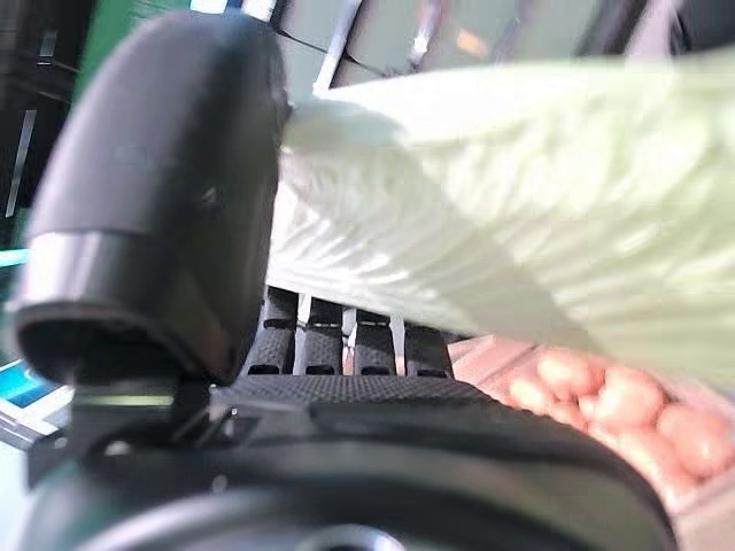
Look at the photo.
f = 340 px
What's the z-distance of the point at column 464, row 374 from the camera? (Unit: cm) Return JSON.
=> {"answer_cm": 73.0}
